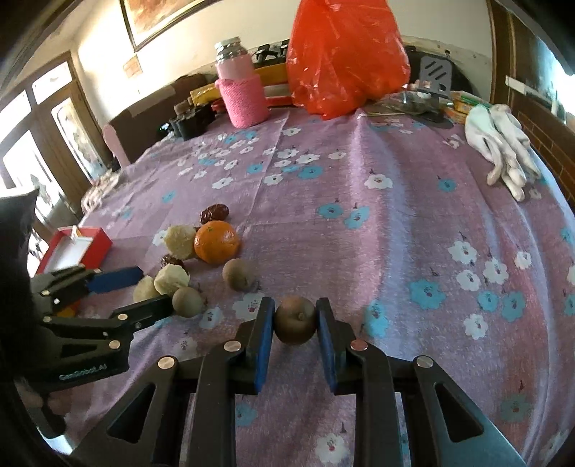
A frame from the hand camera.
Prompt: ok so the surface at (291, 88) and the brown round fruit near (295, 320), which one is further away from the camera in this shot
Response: It's the surface at (291, 88).

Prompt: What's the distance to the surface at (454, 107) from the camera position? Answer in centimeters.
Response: The camera is 26.2 cm from the surface at (454, 107).

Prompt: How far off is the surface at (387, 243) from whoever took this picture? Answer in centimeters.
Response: The camera is 13.9 cm from the surface at (387, 243).

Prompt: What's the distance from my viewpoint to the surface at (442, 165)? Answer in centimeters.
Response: That's 19.6 cm.

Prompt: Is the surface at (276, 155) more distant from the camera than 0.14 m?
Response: yes

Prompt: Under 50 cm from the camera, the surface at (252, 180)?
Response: yes

